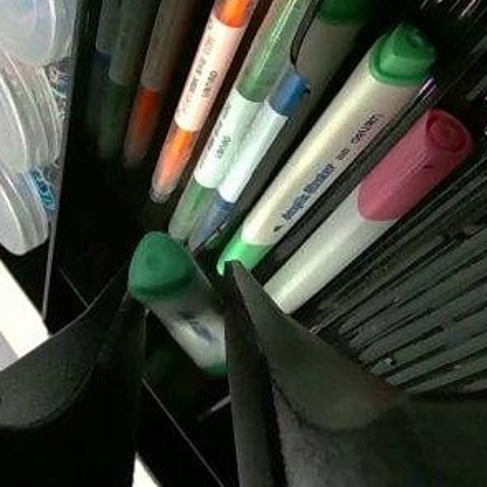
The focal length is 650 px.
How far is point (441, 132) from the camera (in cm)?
13.0
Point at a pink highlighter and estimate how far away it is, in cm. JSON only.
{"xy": [436, 142], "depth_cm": 13.1}
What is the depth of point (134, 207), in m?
0.27
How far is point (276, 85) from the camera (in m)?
0.16
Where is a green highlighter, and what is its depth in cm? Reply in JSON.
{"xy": [169, 283], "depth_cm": 12.5}
